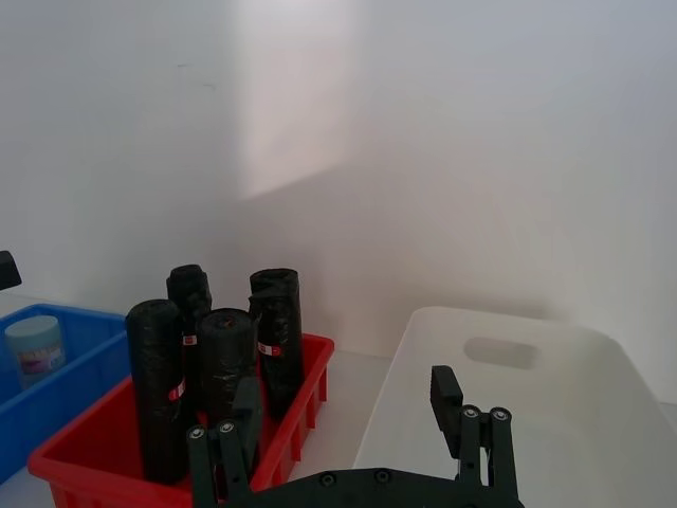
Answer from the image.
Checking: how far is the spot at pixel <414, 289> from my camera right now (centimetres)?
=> Relative to the camera, the spot at pixel <414, 289> sits at a depth of 53.5 cm.
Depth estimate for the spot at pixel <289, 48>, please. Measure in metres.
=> The camera is separated from the spot at pixel <289, 48> by 0.485 m.
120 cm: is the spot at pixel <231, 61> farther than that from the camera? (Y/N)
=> N
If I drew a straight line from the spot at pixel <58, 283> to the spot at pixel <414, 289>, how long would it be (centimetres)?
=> The spot at pixel <58, 283> and the spot at pixel <414, 289> sit about 59.0 cm from each other.
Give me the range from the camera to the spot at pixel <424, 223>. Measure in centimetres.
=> The camera sees the spot at pixel <424, 223> at a depth of 50.7 cm.
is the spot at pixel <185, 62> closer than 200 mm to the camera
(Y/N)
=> N
